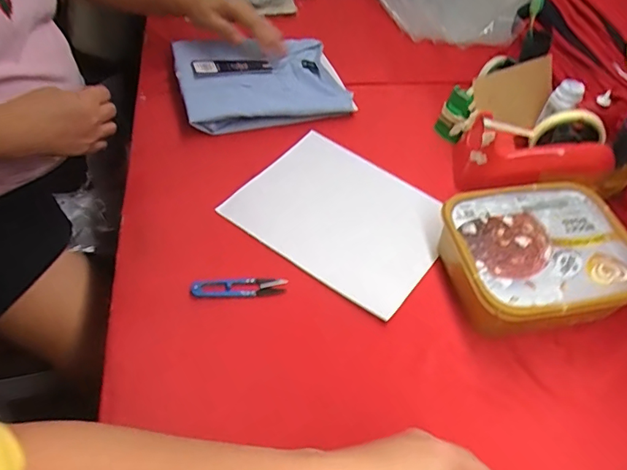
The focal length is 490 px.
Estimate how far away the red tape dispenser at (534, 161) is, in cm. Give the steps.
Edges: (453, 151), (612, 149)
Physical size ≈ 20.9 cm
Apparent size = sqrt((612 - 453)^2 + (151 - 149)^2) = 159 px
Depth = focal length * physical size / apparent size = 490 * 20.9 / 159 = 64.4 cm
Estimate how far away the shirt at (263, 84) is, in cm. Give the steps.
Edges: (181, 96), (352, 93)
Physical size ≈ 26.7 cm
Apparent size = sqrt((352 - 181)^2 + (96 - 93)^2) = 171 px
Depth = focal length * physical size / apparent size = 490 * 26.7 / 171 = 76.5 cm
